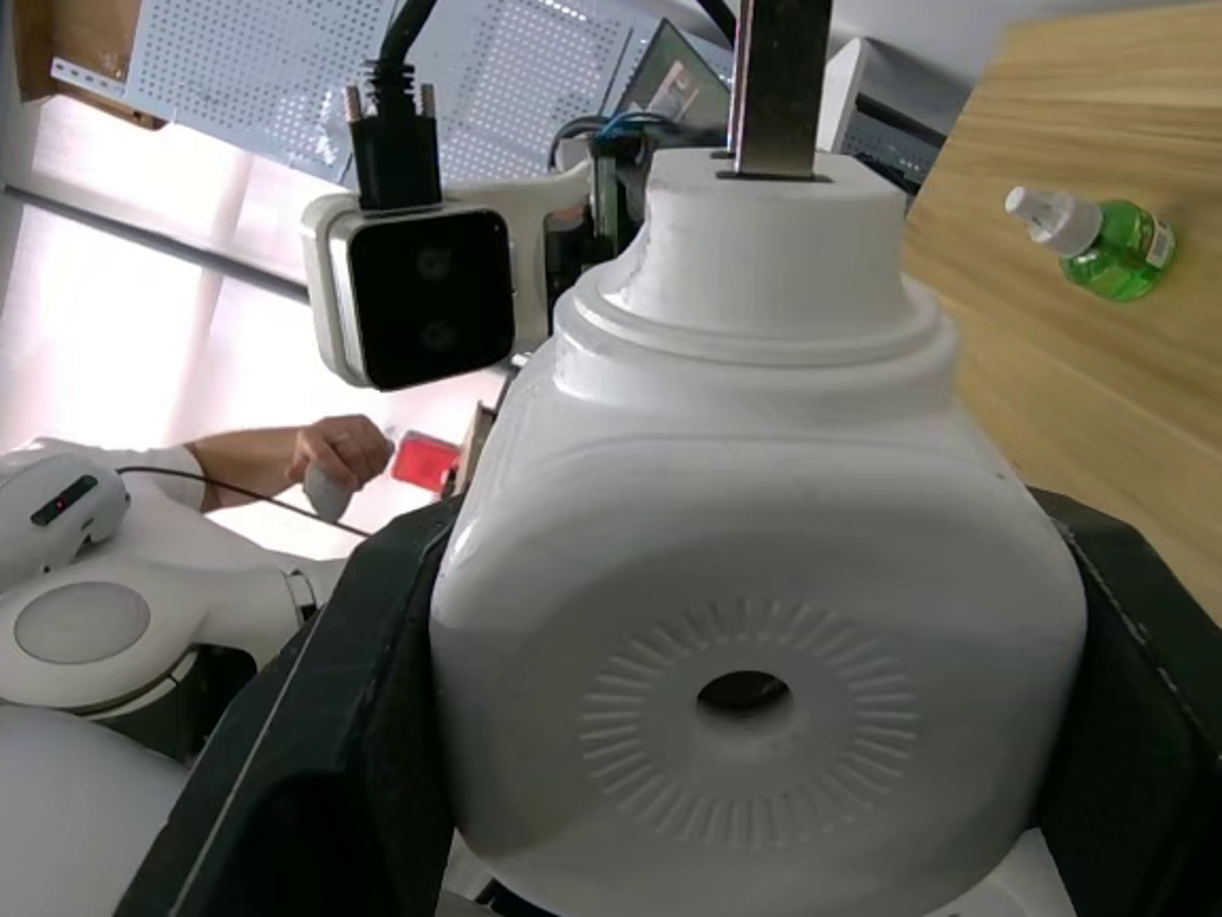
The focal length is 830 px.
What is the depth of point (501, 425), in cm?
8.0
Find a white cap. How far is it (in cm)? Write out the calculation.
Position in the image: (1061, 219)
Endpoints: (1007, 195), (1095, 239)
Size in the image = sqrt((1095 - 1007)^2 + (239 - 195)^2) = 98 px
Physical size ≈ 4.7 cm
Depth = focal length * physical size / size in the image = 830 * 4.7 / 98 = 39.8 cm
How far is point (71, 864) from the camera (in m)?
0.215
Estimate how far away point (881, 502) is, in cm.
6.3
